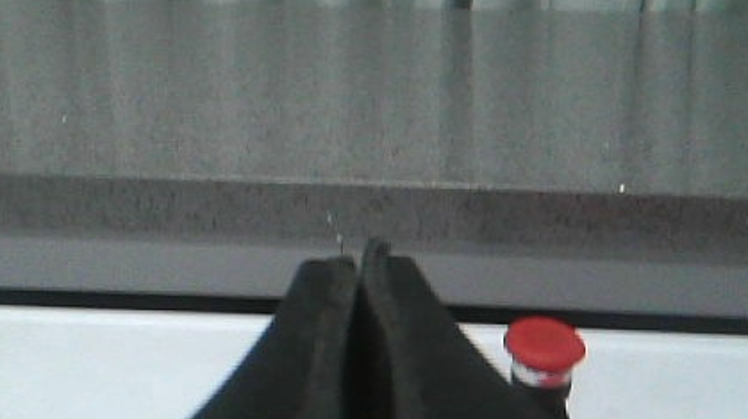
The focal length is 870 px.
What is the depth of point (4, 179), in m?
0.576
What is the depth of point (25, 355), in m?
0.545
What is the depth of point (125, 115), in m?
0.696
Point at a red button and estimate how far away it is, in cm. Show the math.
Position in the image: (545, 345)
Opposite edges: (506, 344), (582, 344)
Apparent size = 582 - 506 = 76 px
Real size ~ 3.6 cm
Depth = focal length * real size / apparent size = 870 * 3.6 / 76 = 41.2 cm
